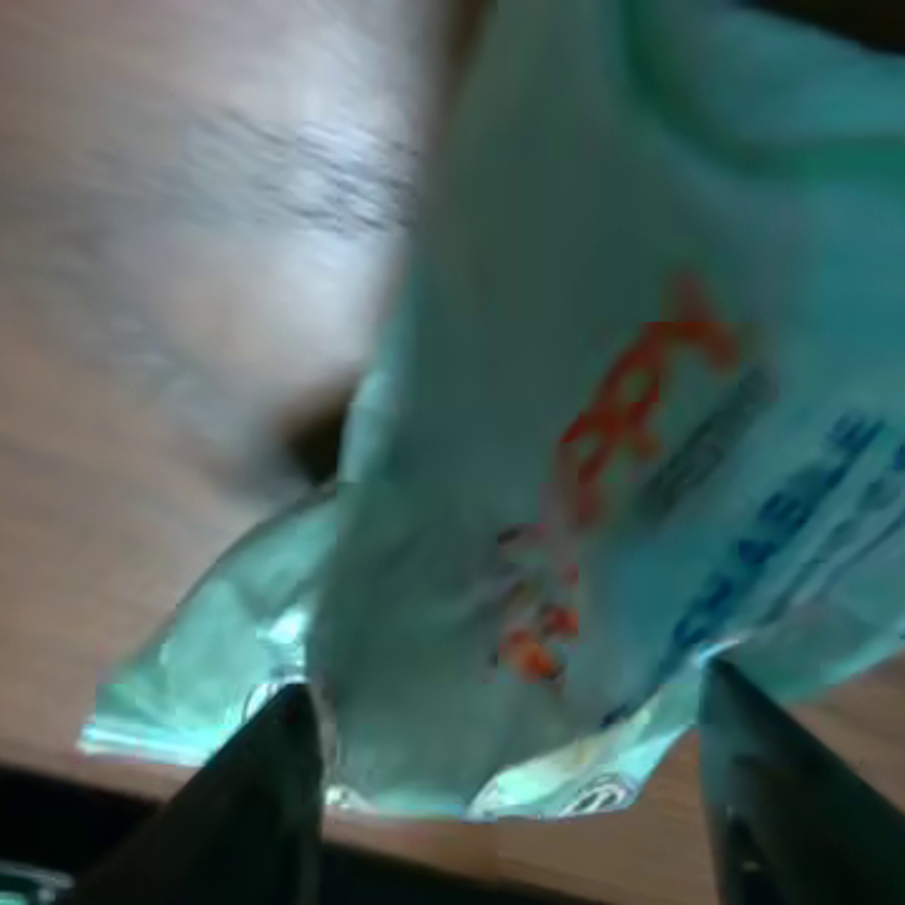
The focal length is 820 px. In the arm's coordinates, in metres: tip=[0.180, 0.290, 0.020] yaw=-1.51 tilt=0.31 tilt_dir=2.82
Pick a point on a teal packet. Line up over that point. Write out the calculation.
Teal packet: at (845, 323)
Spot straight below the gripper: (517, 536)
Gap right in the picture ~ 0.033 m
Gap up in the picture ~ 0.045 m
Picture right, in the arm's axes = (cos(yaw), sin(yaw)) = (cos(-1.51), sin(-1.51)) = (0.061, -0.998)
Picture up, in the arm's axes = (-sin(yaw), cos(yaw)) = (0.998, 0.061)
Move = gap right * picture right + gap up * picture up = 0.033 * (0.061, -0.998) + 0.045 * (0.998, 0.061) = (0.047, -0.030) m
Target = tip + move = (0.180, 0.290) + (0.047, -0.030) = (0.227, 0.260) m
Distance to move = sqrt(0.047**2 + (-0.030)**2) = 0.056 m
Already lined up (within 0.02 m)? 0.056 >= 0.02, so no
